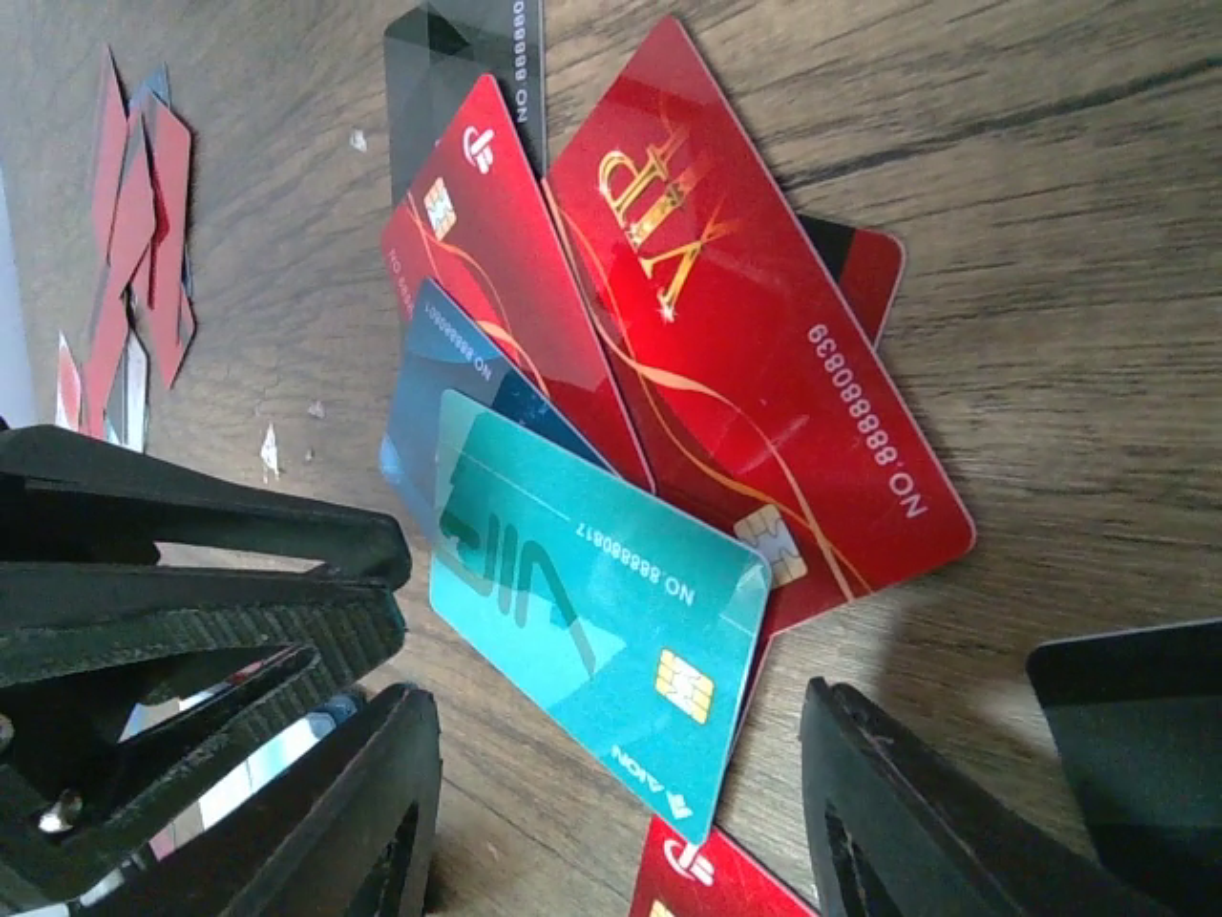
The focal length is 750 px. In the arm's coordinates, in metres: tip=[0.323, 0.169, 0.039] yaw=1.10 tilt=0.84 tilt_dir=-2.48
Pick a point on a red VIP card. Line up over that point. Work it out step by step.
Red VIP card: pixel (778, 430)
Where the gripper would land: (728, 677)
Offset right in the picture ≈ 0.007 m
Offset up in the picture ≈ 0.037 m
Picture right, in the arm's axes = (cos(yaw), sin(yaw)) = (cos(1.10), sin(1.10)) = (0.454, 0.891)
Picture up, in the arm's axes = (-sin(yaw), cos(yaw)) = (-0.891, 0.454)
Move = offset right × picture right + offset up × picture up = 0.007 × (0.454, 0.891) + 0.037 × (-0.891, 0.454) = (-0.030, 0.023) m
Goal = tip + move = (0.323, 0.169) + (-0.030, 0.023) = (0.293, 0.192) m
Length of the move = √((-0.030)² + 0.023²) = 0.038 m
Lined up before the move (within 0.02 m)? 0.038 ≥ 0.02, so no
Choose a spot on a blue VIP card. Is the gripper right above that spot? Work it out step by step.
Blue VIP card: pixel (447, 352)
Where the gripper would land: (728, 677)
Offset right in the picture ≈ -0.073 m
Offset up in the picture ≈ 0.049 m
Picture right, in the arm's axes = (cos(yaw), sin(yaw)) = (cos(1.10), sin(1.10)) = (0.454, 0.891)
Picture up, in the arm's axes = (-sin(yaw), cos(yaw)) = (-0.891, 0.454)
Move = offset right × picture right + offset up × picture up = -0.073 × (0.454, 0.891) + 0.049 × (-0.891, 0.454) = (-0.077, -0.043) m
Goal = tip + move = (0.323, 0.169) + (-0.077, -0.043) = (0.246, 0.126) m
Length of the move = √((-0.077)² + (-0.043)²) = 0.088 m
Lined up (within 0.02 m)? 0.088 ≥ 0.02, so no
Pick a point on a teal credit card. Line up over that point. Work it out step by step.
Teal credit card: pixel (608, 602)
Where the gripper would land: (728, 677)
Offset right in the picture ≈ -0.026 m
Offset up in the picture ≈ 0.006 m
Picture right, in the arm's axes = (cos(yaw), sin(yaw)) = (cos(1.10), sin(1.10)) = (0.454, 0.891)
Picture up, in the arm's axes = (-sin(yaw), cos(yaw)) = (-0.891, 0.454)
Move = offset right × picture right + offset up × picture up = -0.026 × (0.454, 0.891) + 0.006 × (-0.891, 0.454) = (-0.017, -0.020) m
Goal = tip + move = (0.323, 0.169) + (-0.017, -0.020) = (0.306, 0.149) m
Length of the move = √((-0.017)² + (-0.020)²) = 0.026 m
Lined up before the move (within 0.02 m)? 0.026 ≥ 0.02, so no
